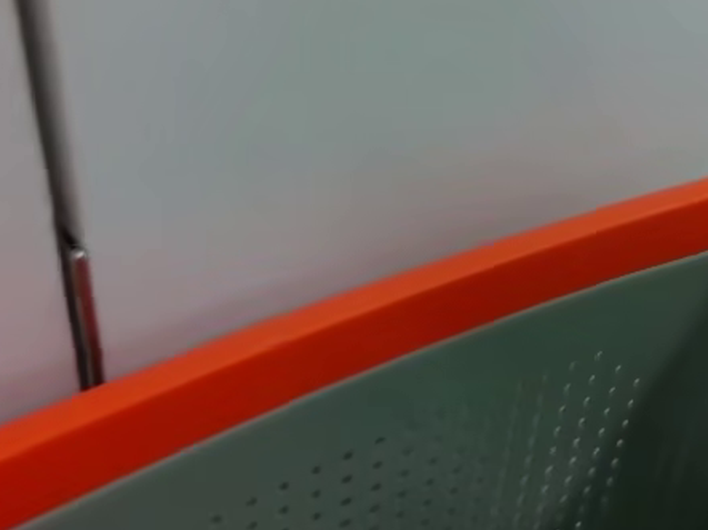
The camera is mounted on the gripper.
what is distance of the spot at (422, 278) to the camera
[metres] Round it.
About 0.25 metres.
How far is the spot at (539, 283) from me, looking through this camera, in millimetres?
It's about 269 millimetres away.
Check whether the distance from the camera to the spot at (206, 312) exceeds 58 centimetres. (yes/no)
no
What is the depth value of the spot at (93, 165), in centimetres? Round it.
Approximately 21 centimetres.
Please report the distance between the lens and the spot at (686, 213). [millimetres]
The camera is 283 millimetres from the spot at (686, 213).
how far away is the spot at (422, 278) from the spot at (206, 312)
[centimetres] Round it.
Around 6 centimetres, point to point.
